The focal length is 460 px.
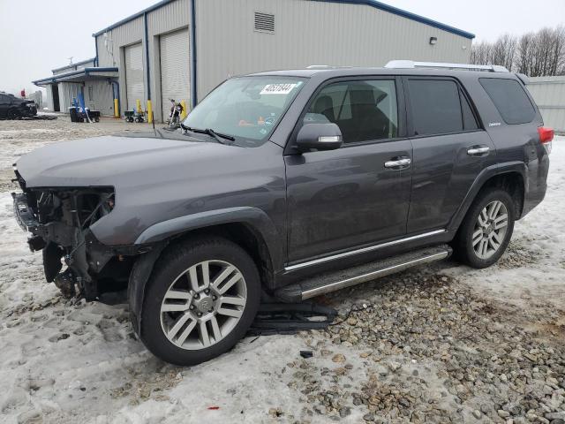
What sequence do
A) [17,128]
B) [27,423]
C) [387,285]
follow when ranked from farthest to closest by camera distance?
[17,128] → [387,285] → [27,423]

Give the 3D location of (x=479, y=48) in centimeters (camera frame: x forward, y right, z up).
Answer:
(5912, 2517, 2089)

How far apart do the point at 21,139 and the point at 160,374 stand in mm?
15705

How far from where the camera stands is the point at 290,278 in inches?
129

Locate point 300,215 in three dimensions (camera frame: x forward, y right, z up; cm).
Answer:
(314, 12, -2)

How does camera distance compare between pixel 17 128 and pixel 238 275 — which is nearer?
pixel 238 275

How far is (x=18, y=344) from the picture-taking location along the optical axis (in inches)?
123

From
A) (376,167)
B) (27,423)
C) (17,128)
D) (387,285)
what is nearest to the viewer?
(27,423)

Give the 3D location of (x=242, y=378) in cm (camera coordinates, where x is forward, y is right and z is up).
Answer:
(282, -24, -101)

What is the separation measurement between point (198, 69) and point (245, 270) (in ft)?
64.8

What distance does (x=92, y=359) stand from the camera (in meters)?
3.00

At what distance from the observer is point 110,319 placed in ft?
11.5

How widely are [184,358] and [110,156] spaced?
1340 millimetres

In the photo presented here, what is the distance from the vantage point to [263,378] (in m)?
2.83

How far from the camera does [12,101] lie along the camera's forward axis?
27.6 metres

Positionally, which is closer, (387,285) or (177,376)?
(177,376)

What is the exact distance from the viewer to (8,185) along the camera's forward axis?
26.3 ft

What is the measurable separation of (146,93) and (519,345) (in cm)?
2708

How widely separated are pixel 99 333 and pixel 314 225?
172 cm

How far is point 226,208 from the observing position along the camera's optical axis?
281cm

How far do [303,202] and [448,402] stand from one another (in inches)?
58.5

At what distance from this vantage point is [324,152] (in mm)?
3236

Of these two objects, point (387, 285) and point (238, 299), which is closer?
point (238, 299)
